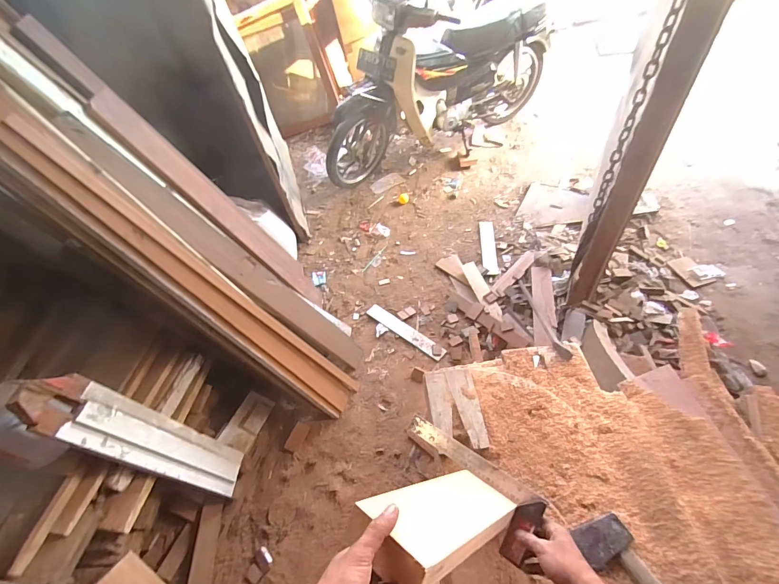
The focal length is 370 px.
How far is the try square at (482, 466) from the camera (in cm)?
72.5
